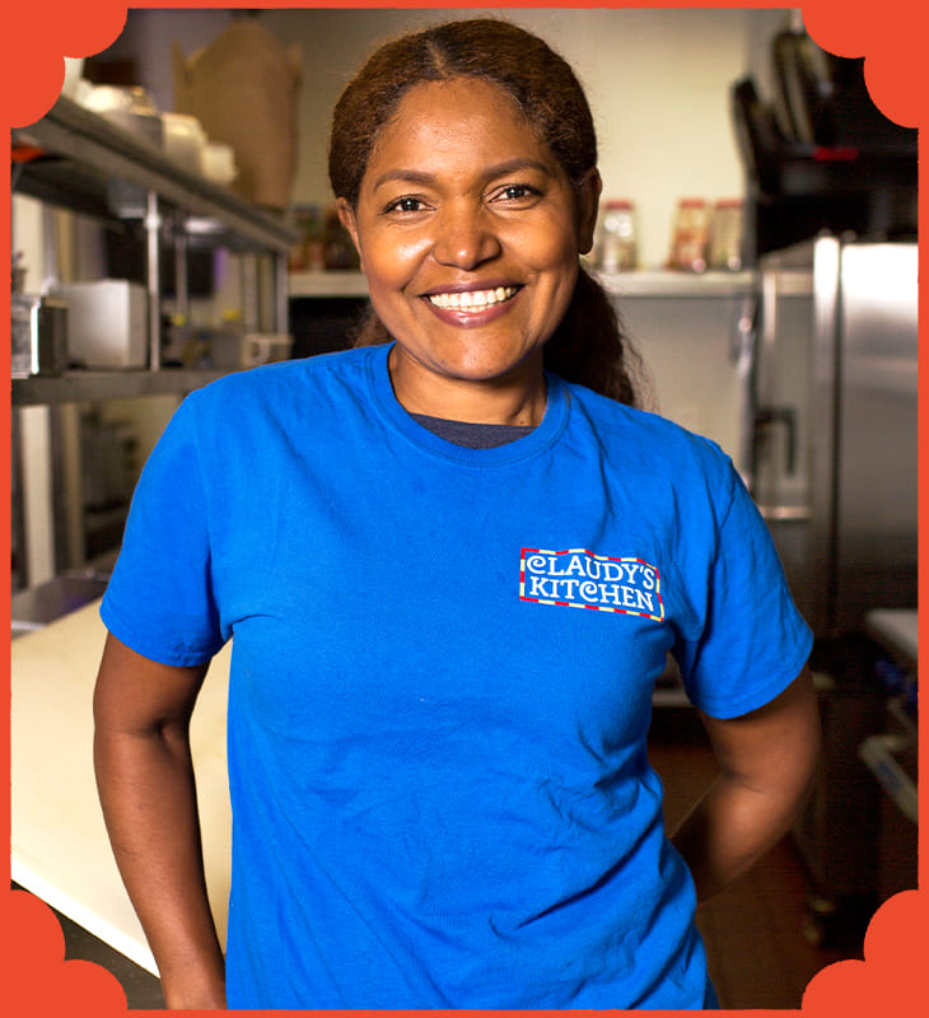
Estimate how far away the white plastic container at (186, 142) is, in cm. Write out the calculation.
Opposite edges: (188, 116), (188, 169)
Real size ≈ 13.1 cm
Apparent size = 169 − 116 = 53 px
Focal length ≈ 1090 px
Distance = focal length × real size ÷ apparent size = 1090 × 13.1 ÷ 53 = 269.4 cm
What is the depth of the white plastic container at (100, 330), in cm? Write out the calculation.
Opposite edges: (53, 296), (146, 296)
Real size ≈ 19.4 cm
Apparent size = 146 − 53 = 93 px
Distance = focal length × real size ÷ apparent size = 1090 × 19.4 ÷ 93 = 227.4 cm
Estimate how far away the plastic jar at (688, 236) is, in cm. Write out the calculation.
Opposite edges: (691, 198), (685, 272)
Real size ≈ 33.7 cm
Apparent size = √((691 − 685)² + (272 − 198)²) = 74 px
Distance = focal length × real size ÷ apparent size = 1090 × 33.7 ÷ 74 = 496.4 cm
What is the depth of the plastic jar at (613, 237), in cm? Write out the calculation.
Opposite edges: (616, 200), (616, 273)
Real size ≈ 33.6 cm
Apparent size = 273 − 200 = 73 px
Distance = focal length × real size ÷ apparent size = 1090 × 33.6 ÷ 73 = 501.7 cm
